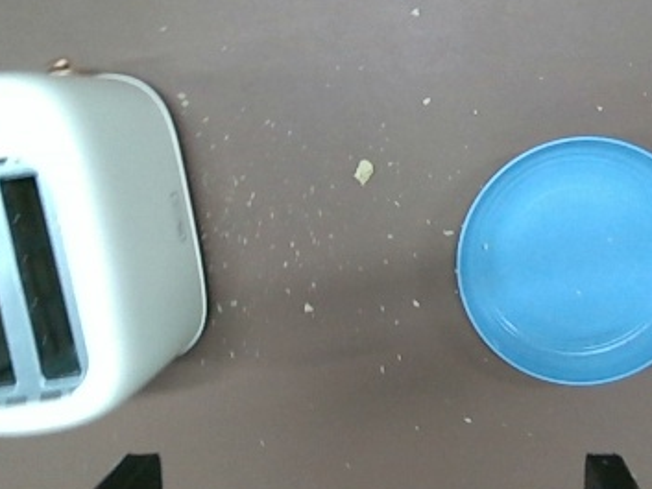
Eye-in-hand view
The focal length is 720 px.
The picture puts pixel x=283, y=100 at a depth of 22.8 inches.
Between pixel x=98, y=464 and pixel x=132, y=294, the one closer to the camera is pixel x=132, y=294.
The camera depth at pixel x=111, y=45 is 23.3 inches.
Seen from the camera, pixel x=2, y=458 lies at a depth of 26.5 inches.
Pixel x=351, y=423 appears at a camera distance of 24.5 inches.
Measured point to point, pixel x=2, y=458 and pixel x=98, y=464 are 3.3 inches apart.
